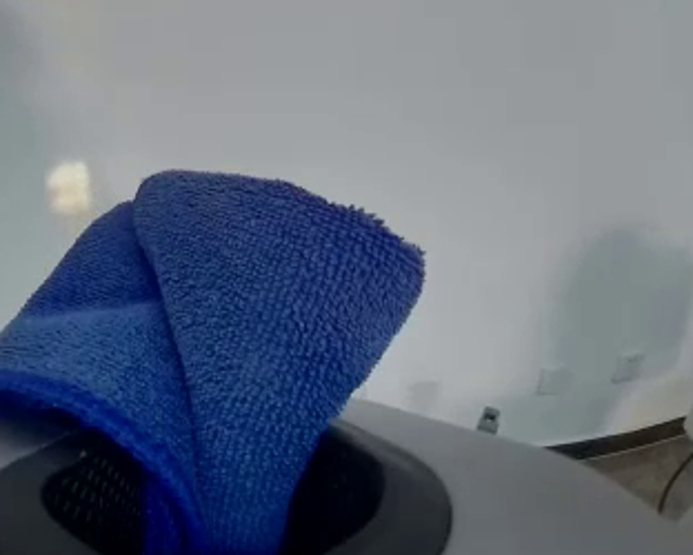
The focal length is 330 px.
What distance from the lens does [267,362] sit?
0.07 metres

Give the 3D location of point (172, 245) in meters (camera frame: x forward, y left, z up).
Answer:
(0.077, 0.044, 0.008)

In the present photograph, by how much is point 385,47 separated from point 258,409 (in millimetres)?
780

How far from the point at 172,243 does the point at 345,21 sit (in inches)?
30.15

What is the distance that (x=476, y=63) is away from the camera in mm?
654

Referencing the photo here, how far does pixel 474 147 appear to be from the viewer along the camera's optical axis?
0.73 m

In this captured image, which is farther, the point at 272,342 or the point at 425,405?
the point at 425,405

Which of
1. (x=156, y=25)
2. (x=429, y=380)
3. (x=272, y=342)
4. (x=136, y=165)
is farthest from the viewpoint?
(x=429, y=380)

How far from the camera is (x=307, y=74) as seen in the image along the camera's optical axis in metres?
0.67

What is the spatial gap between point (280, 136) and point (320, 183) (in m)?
0.15

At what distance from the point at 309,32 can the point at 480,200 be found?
539 millimetres

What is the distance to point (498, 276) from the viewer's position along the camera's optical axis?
2.822ft

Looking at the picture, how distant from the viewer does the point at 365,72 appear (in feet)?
2.19

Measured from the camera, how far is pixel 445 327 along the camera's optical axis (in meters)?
0.93

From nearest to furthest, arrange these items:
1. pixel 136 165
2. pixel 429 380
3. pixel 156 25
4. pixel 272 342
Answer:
pixel 272 342, pixel 156 25, pixel 136 165, pixel 429 380

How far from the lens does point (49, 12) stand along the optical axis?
0.50 meters

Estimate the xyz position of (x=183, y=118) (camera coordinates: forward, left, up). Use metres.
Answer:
(0.707, 0.392, 0.401)

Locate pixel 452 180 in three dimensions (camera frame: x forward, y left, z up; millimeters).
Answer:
(768, -245, 210)

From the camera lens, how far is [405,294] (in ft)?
0.29

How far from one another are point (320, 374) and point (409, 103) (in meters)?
0.75

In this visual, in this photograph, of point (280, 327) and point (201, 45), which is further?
point (201, 45)

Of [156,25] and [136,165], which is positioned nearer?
[156,25]

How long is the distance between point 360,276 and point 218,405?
0.04m
